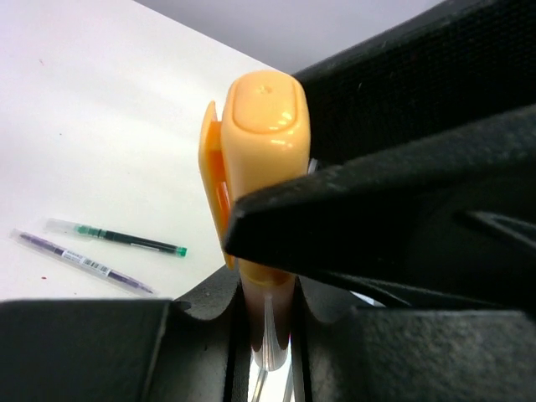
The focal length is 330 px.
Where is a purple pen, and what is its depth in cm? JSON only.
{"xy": [38, 243], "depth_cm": 31.9}
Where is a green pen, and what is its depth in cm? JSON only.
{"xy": [54, 225], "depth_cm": 33.6}
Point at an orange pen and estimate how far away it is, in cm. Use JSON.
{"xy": [254, 150], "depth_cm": 5.4}
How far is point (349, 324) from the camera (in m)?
0.035
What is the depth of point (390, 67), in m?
0.068
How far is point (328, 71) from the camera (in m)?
0.070
